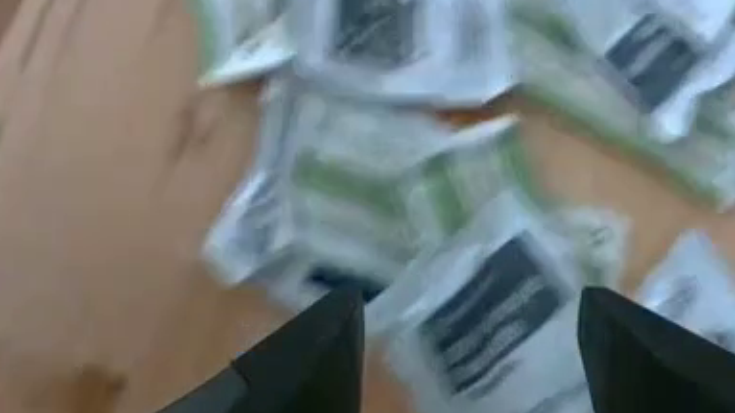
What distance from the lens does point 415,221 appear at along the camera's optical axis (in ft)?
0.438

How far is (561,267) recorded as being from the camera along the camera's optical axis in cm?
14.3

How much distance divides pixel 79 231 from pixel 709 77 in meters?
0.161

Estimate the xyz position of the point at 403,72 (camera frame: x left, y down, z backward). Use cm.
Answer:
(-0.8, -3.0, -13.8)

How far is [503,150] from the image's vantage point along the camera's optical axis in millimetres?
144

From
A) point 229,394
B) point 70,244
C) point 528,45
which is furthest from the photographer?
point 528,45

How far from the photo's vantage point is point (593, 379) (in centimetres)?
9.4

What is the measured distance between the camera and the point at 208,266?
0.126 metres

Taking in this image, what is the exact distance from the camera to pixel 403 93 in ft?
0.452

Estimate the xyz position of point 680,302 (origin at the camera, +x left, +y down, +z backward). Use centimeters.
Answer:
(-8.1, 2.5, -15.3)

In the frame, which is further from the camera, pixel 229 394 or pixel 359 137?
pixel 359 137

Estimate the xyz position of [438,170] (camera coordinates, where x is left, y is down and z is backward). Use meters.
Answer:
(-0.016, -0.008, -0.137)

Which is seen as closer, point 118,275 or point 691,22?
point 118,275

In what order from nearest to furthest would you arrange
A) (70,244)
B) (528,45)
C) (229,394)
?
(229,394)
(70,244)
(528,45)

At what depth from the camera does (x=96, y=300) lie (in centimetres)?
11.9

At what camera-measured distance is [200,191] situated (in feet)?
0.418

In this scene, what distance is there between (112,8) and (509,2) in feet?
0.294

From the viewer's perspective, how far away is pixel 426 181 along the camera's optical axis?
136 mm

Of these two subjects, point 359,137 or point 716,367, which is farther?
point 359,137

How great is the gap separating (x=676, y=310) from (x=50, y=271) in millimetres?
141

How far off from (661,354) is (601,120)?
9.3cm

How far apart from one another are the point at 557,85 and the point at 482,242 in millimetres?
47

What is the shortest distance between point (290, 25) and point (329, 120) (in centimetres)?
2.1
